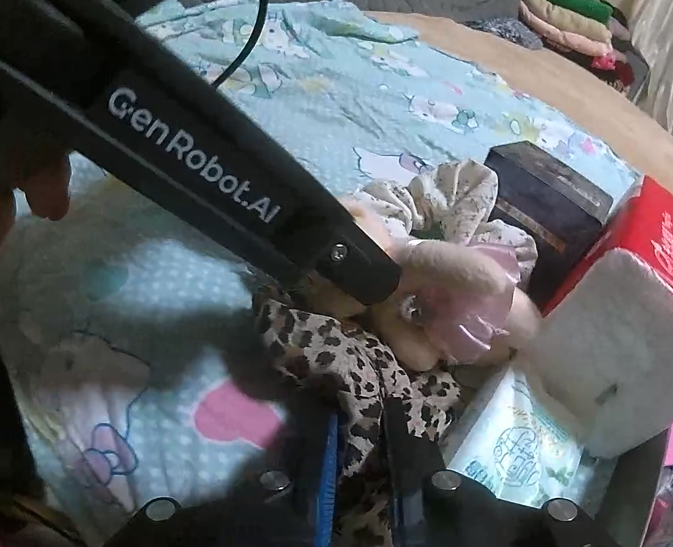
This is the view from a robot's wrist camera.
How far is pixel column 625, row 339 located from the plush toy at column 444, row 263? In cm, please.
7.7 cm
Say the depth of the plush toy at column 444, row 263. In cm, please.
11.9 cm
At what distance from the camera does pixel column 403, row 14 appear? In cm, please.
74.9 cm
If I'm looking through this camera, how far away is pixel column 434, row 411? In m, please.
0.124 m
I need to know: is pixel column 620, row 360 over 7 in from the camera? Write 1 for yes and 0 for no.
0
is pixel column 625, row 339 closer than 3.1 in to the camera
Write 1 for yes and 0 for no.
0
